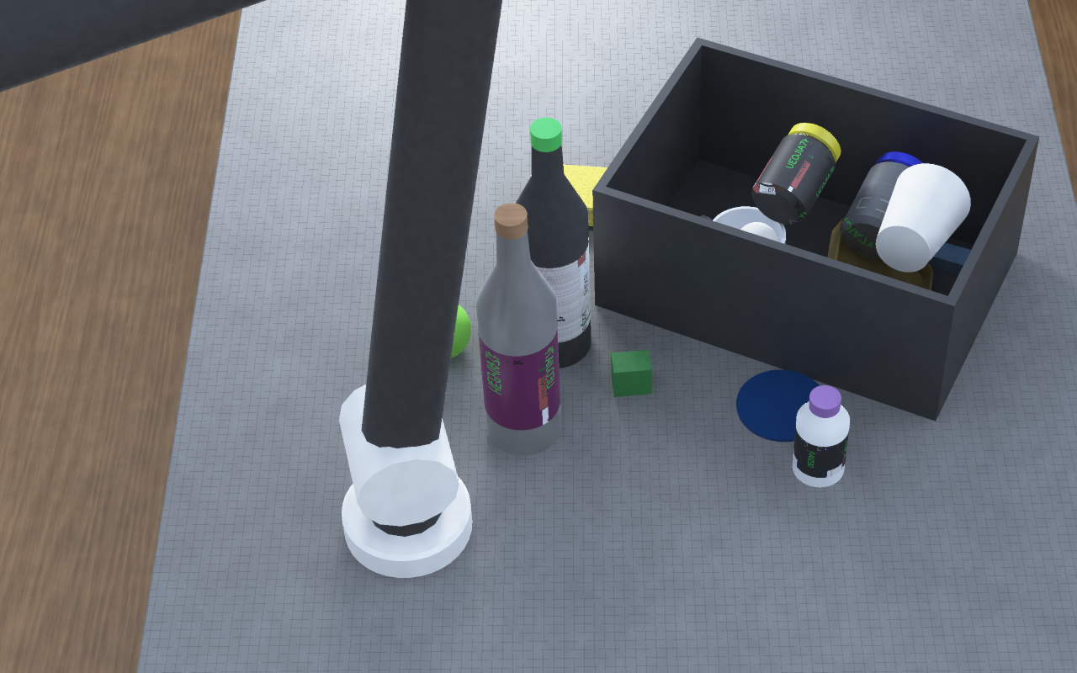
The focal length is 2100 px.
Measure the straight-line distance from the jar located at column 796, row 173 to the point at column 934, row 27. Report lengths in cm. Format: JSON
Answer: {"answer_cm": 50}
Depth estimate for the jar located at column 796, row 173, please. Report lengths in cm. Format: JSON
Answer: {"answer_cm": 212}
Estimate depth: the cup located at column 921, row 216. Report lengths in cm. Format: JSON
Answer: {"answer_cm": 205}
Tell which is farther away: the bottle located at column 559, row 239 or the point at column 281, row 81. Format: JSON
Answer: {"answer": "point at column 281, row 81"}
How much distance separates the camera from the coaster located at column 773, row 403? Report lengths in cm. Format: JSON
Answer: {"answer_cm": 213}
